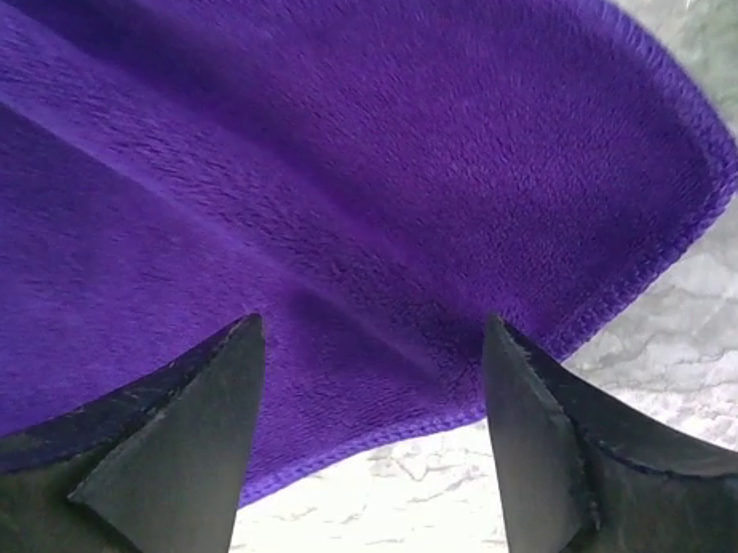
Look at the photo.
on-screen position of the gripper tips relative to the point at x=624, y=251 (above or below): Below.
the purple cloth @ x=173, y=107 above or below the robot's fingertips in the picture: Above.
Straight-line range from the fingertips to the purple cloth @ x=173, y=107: 0.069 m.
